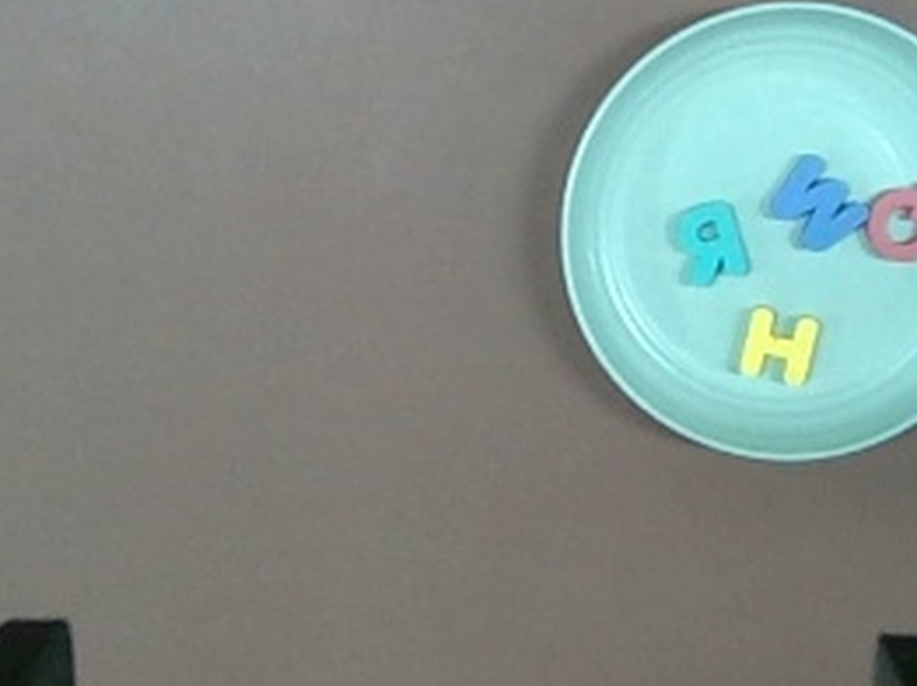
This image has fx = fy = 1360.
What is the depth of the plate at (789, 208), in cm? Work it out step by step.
Actual size ≈ 19.9 cm
Edge pixels: (791, 5), (791, 460)
Size in the image = 460 - 5 = 455 px
Distance from the camera = focal length * actual size / size in the image = 1360 * 19.9 / 455 = 59.5 cm
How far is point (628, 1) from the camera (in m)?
0.607
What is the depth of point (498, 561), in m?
0.631
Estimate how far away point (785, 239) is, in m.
0.608
